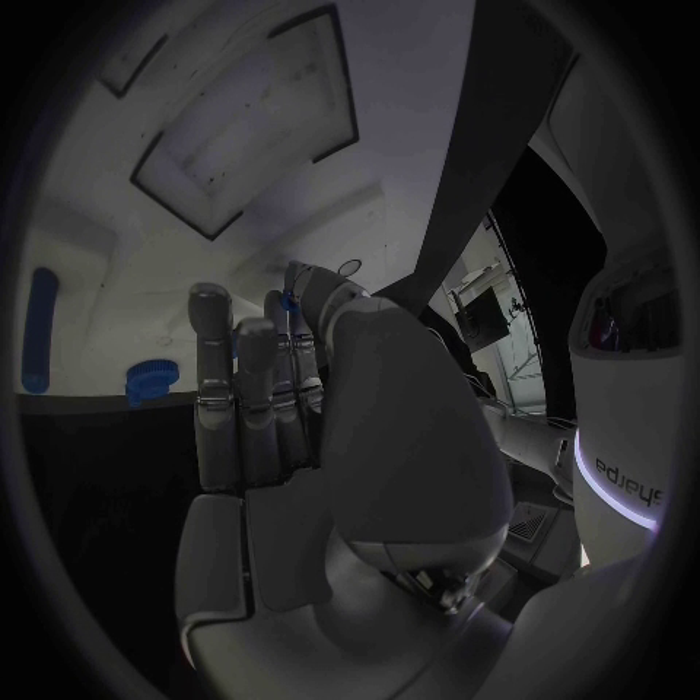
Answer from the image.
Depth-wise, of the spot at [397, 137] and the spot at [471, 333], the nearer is the spot at [397, 137].
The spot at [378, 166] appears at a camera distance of 8.8 centimeters.
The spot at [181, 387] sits 23.6 centimeters from the camera.
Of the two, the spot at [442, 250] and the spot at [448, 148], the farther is the spot at [442, 250].
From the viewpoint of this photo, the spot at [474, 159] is 9.7 centimeters away.
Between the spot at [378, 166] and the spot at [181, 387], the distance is 33.2 centimeters.
